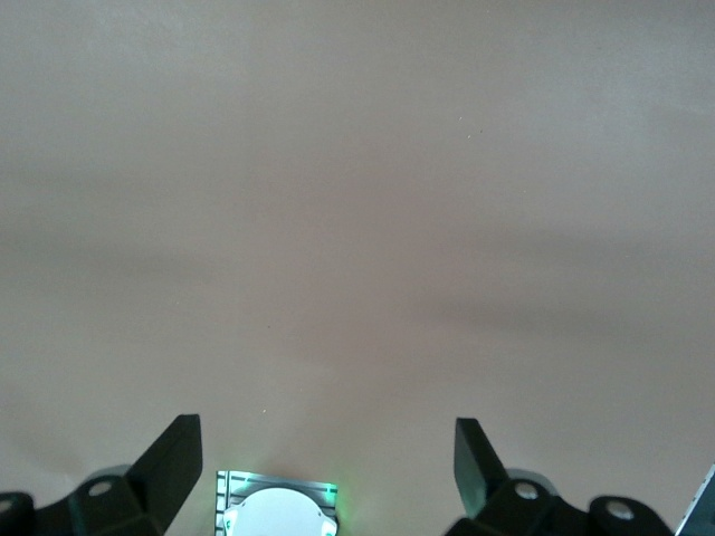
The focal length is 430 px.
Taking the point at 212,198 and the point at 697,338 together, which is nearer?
the point at 212,198

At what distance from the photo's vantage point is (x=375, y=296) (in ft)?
1.915

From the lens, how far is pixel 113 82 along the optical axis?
495mm

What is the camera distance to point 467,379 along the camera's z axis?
0.627 m

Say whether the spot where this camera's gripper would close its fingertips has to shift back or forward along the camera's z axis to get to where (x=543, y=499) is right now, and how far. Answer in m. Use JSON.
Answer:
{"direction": "back", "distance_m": 0.063}

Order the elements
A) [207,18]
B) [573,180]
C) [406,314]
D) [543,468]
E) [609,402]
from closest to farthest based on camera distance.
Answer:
1. [207,18]
2. [573,180]
3. [406,314]
4. [609,402]
5. [543,468]

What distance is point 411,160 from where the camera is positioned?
521 mm

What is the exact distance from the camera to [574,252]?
1.828ft

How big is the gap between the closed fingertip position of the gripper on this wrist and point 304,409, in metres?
0.514

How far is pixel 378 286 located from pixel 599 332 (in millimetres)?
315

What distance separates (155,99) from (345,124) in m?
0.224

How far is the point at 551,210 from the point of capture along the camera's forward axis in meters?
0.539

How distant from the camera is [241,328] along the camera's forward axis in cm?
60.5

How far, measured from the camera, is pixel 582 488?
695 mm

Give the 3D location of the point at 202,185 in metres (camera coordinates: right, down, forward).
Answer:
(-0.196, -0.104, 0.536)

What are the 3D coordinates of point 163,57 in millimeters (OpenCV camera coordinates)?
(-223, -241, 486)

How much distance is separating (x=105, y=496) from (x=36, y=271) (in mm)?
610

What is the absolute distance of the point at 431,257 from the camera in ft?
1.848

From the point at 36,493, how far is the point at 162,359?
366 millimetres

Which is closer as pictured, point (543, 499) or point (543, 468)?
point (543, 499)

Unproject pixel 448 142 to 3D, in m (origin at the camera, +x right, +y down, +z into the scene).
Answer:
(0.105, -0.151, 0.513)

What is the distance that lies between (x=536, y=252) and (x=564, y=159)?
0.120 meters

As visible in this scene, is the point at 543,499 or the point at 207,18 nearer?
the point at 543,499

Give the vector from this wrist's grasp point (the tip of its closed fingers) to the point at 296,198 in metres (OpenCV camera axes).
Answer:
(-0.068, -0.149, 0.375)

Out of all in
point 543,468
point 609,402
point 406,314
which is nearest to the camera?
point 406,314

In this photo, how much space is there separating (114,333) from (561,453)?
0.696 m

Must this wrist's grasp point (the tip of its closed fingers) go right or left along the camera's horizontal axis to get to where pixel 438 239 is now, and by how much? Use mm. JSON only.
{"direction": "right", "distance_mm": 111}
